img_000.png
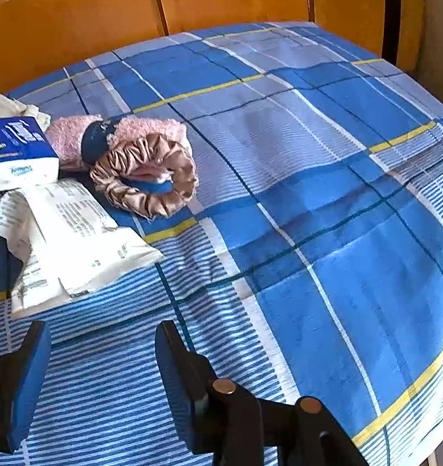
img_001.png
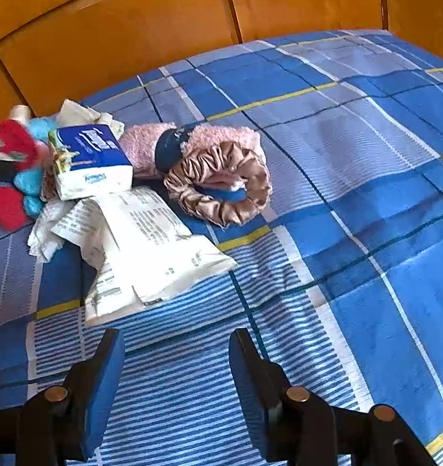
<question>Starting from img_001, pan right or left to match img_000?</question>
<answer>Right.</answer>
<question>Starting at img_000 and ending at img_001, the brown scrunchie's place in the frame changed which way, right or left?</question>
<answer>Right.</answer>
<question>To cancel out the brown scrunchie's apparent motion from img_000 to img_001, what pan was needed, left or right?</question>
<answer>Right.</answer>
